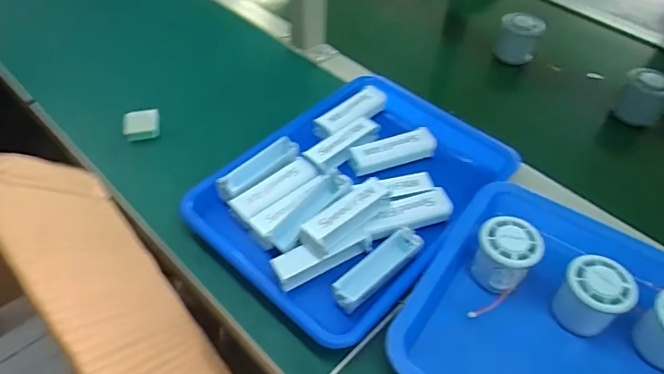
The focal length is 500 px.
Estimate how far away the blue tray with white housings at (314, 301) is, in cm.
57.5
